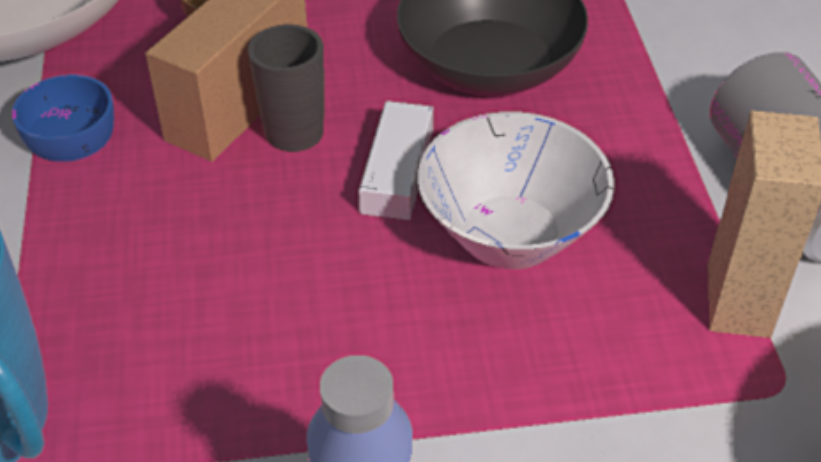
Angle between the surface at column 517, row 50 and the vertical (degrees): 90
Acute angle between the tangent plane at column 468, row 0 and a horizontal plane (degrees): 49
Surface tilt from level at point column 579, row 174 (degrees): 61
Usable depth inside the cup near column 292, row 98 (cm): 6.1
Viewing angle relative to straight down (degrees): 43
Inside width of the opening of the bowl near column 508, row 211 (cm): 10.5
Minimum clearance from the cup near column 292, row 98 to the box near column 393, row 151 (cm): 3.7
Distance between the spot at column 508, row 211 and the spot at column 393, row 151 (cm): 7.9
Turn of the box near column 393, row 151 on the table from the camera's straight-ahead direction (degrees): 10
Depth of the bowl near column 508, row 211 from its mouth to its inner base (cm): 4.4
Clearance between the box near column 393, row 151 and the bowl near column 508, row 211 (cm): 1.6
